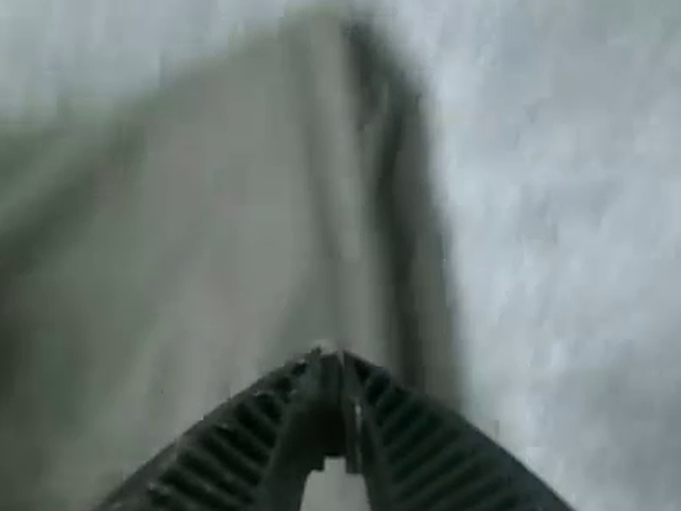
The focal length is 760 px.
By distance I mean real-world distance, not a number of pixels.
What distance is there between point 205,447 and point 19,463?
0.144 metres

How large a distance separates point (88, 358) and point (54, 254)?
30 mm

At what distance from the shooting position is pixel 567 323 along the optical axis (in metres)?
0.202

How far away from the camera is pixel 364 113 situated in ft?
0.637

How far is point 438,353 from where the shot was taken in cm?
21.0

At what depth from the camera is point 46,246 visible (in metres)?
0.208

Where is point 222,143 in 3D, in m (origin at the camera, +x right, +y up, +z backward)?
(-0.030, 0.029, -0.200)

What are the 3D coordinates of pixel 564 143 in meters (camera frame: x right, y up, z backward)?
(0.055, 0.028, -0.186)

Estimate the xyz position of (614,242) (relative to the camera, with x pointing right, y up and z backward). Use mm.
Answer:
(70, 3, -193)

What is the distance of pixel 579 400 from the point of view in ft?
0.681

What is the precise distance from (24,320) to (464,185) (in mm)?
124

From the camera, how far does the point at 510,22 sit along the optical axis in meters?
0.178

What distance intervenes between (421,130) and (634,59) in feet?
0.175

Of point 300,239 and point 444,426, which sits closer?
point 444,426

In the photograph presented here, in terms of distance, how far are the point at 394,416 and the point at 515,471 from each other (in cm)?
2.0

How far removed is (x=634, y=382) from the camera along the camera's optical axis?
0.204 meters

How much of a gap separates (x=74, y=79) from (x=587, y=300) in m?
0.147

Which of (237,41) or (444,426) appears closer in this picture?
(444,426)

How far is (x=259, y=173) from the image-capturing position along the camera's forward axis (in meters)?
0.199

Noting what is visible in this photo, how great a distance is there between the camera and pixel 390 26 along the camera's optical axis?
18.8 cm
